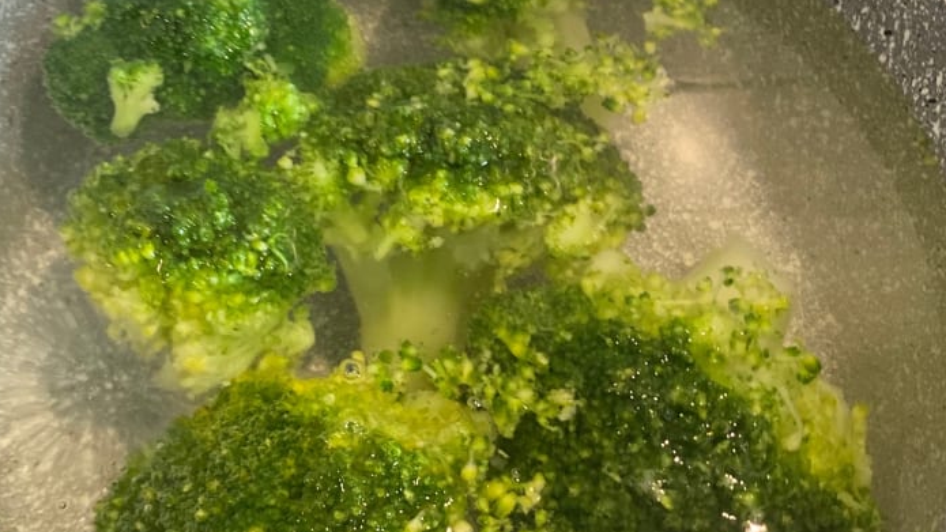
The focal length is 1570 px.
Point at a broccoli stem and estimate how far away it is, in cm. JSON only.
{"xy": [411, 297], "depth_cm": 30.4}
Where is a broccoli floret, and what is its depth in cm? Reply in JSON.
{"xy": [670, 448], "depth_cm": 27.6}
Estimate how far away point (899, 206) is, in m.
0.305
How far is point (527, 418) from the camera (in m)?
0.283
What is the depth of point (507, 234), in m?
0.302
